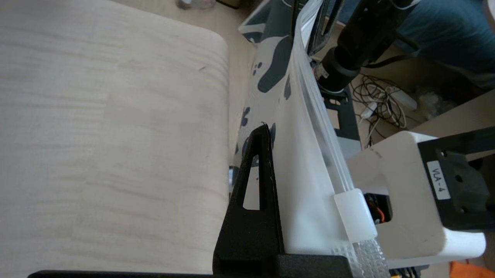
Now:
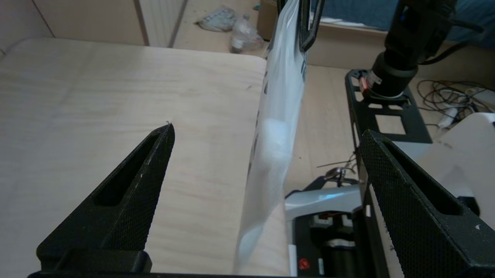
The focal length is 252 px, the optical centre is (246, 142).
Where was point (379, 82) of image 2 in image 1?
[326, 76]
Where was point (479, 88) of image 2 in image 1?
[395, 88]
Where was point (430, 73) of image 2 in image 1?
[362, 68]
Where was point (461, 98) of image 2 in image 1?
[381, 94]
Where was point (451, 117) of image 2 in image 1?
[371, 110]
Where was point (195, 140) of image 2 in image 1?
[136, 126]
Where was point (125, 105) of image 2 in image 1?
[43, 70]
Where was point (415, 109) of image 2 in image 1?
[350, 106]
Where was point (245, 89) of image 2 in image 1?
[198, 70]
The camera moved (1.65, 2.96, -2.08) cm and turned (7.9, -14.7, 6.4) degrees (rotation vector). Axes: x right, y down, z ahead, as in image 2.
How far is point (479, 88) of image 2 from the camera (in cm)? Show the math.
In image 1: (395, 88)
Lens distortion: too large to triangulate
Estimated depth ≈ 147.9 cm
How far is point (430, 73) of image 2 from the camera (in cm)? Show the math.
In image 1: (362, 68)
Lens distortion: small
Corrected for the turn = (362, 68) rotated by (-7.9, 14.7, -6.4) degrees = (437, 78)
Shift in x = 437 - 430 = 7 px, too small to triangulate
Estimated depth ≈ 150.3 cm
